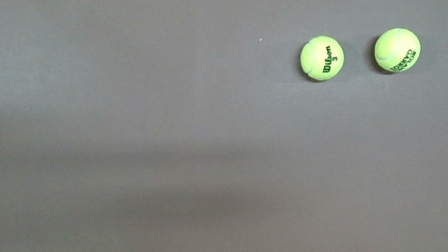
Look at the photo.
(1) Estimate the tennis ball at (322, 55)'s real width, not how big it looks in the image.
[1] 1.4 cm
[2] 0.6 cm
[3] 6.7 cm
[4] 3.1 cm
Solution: 3
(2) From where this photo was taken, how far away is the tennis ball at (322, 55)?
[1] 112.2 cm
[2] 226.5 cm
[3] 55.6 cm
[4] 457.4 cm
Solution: 3
